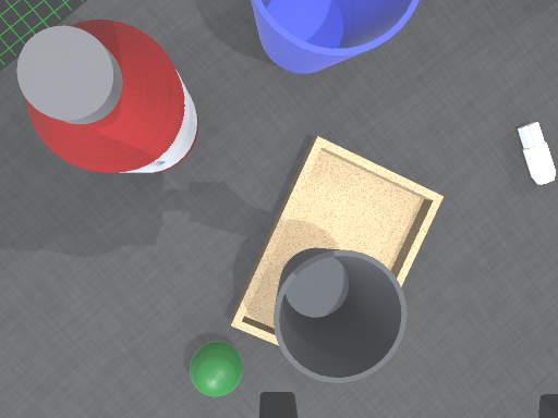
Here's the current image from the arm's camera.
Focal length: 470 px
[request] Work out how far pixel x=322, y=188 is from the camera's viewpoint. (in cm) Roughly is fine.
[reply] 32 centimeters
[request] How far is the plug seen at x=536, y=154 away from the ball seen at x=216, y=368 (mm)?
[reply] 258 millimeters
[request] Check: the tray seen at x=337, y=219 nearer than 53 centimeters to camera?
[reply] Yes
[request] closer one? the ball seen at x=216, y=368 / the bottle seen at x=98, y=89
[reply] The bottle
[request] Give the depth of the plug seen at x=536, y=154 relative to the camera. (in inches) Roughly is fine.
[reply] 13 inches
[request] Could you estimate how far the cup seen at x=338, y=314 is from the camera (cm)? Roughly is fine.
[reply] 32 centimeters
